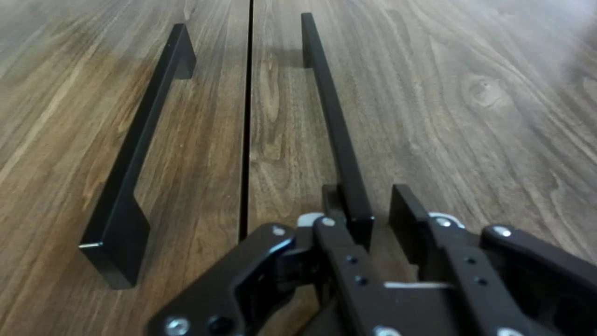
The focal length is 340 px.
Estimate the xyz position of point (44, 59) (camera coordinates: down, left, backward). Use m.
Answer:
(-0.105, 0.245, -0.327)

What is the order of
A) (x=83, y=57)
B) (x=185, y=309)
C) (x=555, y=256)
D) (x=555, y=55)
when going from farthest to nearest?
(x=83, y=57) > (x=555, y=55) > (x=555, y=256) > (x=185, y=309)

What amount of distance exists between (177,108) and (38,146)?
3.66 inches

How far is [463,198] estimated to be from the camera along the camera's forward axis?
0.606 feet

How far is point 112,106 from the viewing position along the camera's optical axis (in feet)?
0.86

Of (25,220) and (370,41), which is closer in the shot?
(25,220)

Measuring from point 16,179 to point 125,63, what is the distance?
0.483 feet

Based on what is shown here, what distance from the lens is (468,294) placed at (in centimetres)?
8.2

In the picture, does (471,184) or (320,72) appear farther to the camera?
(320,72)

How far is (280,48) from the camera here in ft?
1.05

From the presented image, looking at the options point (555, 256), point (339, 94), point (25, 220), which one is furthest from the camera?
point (339, 94)

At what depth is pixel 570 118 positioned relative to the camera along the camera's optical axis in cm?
23.0

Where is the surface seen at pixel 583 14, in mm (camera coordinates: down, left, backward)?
(-158, -288, -350)

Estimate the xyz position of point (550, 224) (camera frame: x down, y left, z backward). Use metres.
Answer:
(0.028, -0.124, -0.171)

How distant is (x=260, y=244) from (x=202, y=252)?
6.8 cm

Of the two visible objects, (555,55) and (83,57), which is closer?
(555,55)

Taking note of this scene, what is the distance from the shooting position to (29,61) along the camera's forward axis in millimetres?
325

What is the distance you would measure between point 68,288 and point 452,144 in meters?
0.22

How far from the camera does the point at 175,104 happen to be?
262 mm

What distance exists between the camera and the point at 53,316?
148 millimetres

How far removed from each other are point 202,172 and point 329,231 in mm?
113

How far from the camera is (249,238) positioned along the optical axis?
11.5 centimetres

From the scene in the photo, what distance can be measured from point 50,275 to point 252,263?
12.2 cm
